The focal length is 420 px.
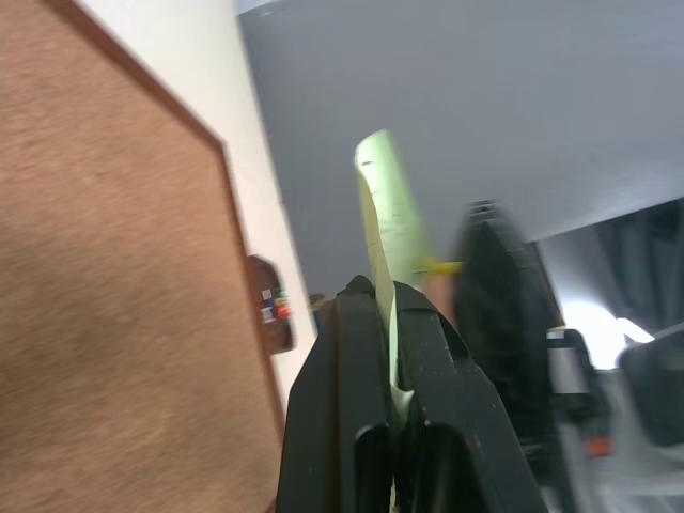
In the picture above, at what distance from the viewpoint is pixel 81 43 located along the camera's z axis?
199 mm

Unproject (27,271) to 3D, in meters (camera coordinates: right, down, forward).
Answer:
(-0.101, 0.004, 0.134)

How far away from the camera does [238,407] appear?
0.832ft

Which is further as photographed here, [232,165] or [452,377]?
[232,165]

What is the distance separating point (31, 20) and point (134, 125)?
2.50 inches

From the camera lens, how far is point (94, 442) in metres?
0.14

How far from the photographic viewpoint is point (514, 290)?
0.12 meters

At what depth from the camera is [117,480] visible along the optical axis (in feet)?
0.48

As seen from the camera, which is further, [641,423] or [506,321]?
[641,423]

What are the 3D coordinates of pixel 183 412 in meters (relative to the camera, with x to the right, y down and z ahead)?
(-0.074, 0.071, 0.196)

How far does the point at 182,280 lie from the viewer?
0.755ft

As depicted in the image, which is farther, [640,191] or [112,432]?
[640,191]

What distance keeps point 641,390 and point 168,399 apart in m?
0.19

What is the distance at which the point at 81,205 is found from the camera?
0.550 feet

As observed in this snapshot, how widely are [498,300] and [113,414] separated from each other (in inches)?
5.48

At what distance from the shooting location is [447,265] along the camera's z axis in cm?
13.3
